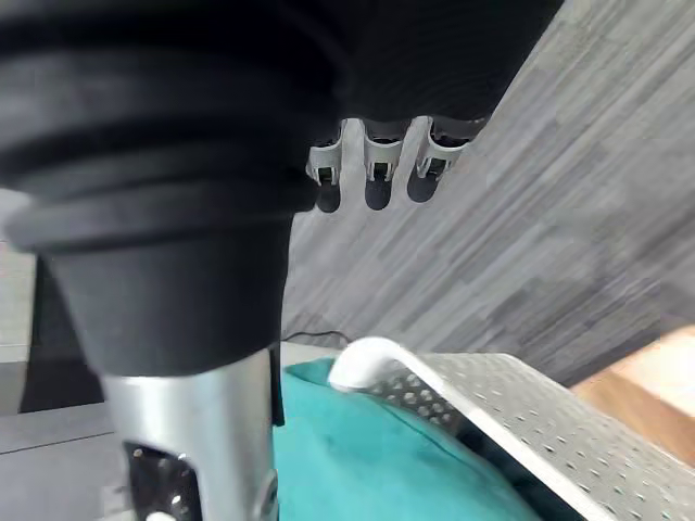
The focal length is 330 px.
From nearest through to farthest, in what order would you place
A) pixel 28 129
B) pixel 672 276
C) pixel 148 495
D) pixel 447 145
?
pixel 28 129 → pixel 148 495 → pixel 447 145 → pixel 672 276

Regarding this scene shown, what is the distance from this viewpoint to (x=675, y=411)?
0.595ft

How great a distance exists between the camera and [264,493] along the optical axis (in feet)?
0.326

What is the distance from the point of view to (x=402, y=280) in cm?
85.8

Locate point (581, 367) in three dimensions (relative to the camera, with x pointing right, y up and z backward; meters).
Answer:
(0.429, -0.165, -0.580)

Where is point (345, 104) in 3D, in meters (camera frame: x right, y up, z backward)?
(0.002, 0.050, -0.096)

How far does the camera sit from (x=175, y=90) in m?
0.061

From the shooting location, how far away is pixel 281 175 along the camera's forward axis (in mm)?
83

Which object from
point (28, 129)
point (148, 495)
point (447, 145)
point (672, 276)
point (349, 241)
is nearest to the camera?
point (28, 129)

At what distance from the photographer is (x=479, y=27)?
0.272 feet

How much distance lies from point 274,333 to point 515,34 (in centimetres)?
10.5

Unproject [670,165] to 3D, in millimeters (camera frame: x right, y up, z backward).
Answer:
(534, 175, -519)

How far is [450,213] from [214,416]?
77.6cm

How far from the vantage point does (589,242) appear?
58.8 centimetres

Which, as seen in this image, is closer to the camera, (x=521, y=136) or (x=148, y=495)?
(x=148, y=495)

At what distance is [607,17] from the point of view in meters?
0.586

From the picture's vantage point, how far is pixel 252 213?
0.080 m

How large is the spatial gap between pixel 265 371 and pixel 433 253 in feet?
2.473

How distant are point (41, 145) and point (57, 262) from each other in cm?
2.8

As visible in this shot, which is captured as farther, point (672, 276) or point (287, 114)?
point (672, 276)

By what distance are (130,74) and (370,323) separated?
88.3 cm

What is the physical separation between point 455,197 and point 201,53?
79.1cm

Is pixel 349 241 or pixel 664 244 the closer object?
pixel 664 244
